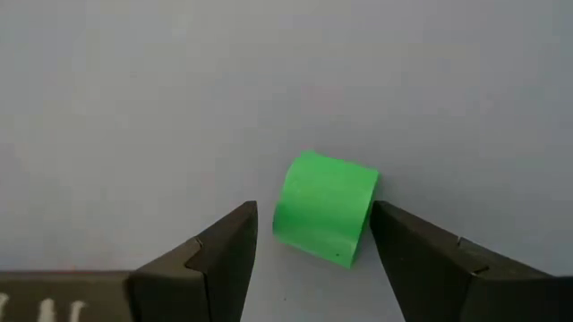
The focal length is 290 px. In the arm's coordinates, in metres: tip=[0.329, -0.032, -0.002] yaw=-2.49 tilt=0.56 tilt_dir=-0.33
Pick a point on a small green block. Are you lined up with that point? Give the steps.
Small green block: at (324, 207)
Going straight down, the gripper lands at: (314, 211)
Error right in the picture ≈ 0.006 m
Error up in the picture ≈ 0.002 m
Picture right, in the arm's axes = (cos(yaw), sin(yaw)) = (cos(-2.49), sin(-2.49)) = (-0.795, -0.606)
Picture up, in the arm's axes = (-sin(yaw), cos(yaw)) = (0.606, -0.795)
Move = error right × picture right + error up × picture up = 0.006 × (-0.795, -0.606) + 0.002 × (0.606, -0.795) = (-0.004, -0.005) m
Target = tip + move = (0.329, -0.032) + (-0.004, -0.005) = (0.325, -0.037) m
Distance to move = √((-0.004)² + (-0.005)²) = 0.006 m
Lined up (within 0.02 m)? 0.006 < 0.02, so yes
